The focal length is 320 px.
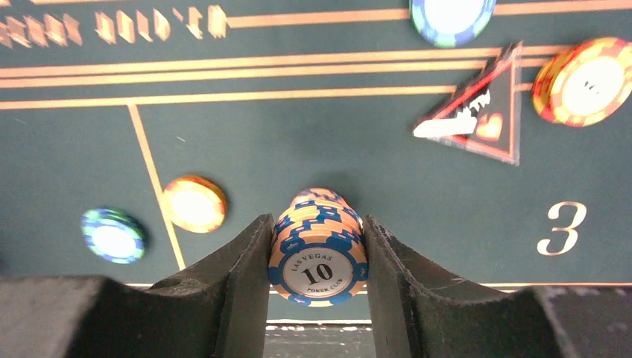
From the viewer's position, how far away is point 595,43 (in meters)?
0.160

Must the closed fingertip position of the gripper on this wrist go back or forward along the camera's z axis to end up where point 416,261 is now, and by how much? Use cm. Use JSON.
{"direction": "back", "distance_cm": 5.6}

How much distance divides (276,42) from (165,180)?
0.120 m

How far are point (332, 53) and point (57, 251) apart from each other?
262 mm

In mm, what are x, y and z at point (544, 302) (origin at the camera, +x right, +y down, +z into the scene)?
(25, 13, 36)

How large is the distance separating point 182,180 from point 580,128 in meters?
0.250

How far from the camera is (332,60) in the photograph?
0.594 feet

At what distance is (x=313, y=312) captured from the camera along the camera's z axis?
274mm

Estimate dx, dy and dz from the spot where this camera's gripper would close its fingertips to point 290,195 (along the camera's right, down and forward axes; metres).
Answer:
(-0.020, -0.018, 0.074)

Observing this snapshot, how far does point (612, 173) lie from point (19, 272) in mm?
451

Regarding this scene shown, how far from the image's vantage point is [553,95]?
0.550 ft

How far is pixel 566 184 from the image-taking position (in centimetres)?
20.8

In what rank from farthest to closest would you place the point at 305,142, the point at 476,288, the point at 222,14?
the point at 305,142, the point at 222,14, the point at 476,288

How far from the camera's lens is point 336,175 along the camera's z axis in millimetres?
213

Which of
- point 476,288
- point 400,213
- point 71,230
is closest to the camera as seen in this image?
point 476,288

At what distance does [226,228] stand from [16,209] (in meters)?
0.158

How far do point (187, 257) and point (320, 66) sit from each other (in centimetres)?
17.6

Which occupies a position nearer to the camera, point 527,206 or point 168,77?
point 168,77

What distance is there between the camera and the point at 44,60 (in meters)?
0.188

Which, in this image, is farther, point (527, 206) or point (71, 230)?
point (71, 230)

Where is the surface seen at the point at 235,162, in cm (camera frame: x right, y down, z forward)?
(-5.7, -1.3, 21.3)

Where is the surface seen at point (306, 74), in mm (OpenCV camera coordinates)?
(-9, -62, 185)

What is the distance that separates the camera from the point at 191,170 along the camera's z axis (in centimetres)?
21.6

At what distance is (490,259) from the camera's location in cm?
23.9

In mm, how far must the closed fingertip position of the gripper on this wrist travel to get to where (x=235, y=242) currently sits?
49

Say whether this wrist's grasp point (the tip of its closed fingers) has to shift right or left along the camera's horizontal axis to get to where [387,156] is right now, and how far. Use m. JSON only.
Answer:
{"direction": "right", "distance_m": 0.043}

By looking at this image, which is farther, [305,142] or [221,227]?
[221,227]
